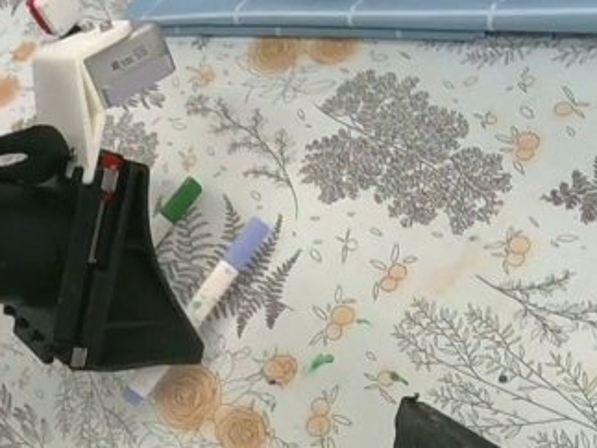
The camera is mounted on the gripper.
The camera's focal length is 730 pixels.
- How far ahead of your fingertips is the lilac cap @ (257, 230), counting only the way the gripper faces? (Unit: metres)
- 0.232 metres.
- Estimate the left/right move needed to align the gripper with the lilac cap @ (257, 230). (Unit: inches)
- Right: 1.3 inches.
